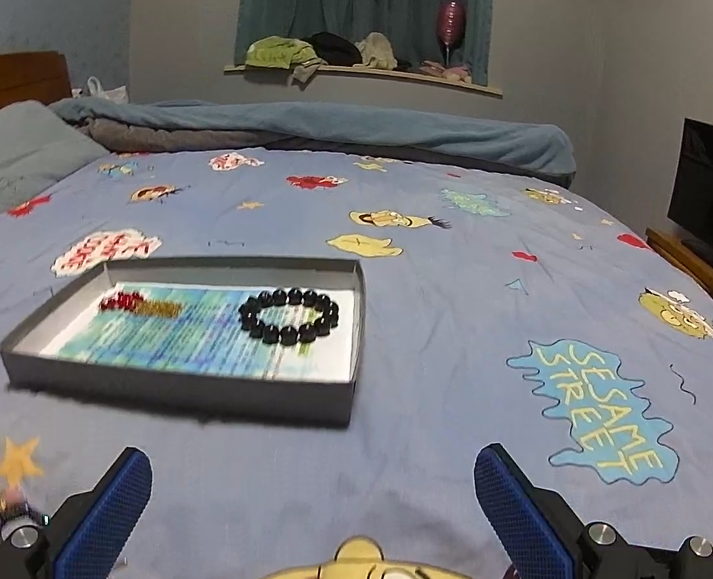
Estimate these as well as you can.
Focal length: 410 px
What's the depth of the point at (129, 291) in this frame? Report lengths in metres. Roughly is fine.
Its depth is about 0.40 m.

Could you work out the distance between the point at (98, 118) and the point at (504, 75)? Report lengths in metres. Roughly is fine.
Roughly 2.13 m in a straight line.

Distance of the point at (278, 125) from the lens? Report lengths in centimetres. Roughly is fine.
About 119 cm from the camera.

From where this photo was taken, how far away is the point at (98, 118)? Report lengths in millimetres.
1155 mm.

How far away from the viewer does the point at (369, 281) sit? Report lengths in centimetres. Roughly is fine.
Maybe 43 cm.

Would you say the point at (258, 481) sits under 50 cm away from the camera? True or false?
true

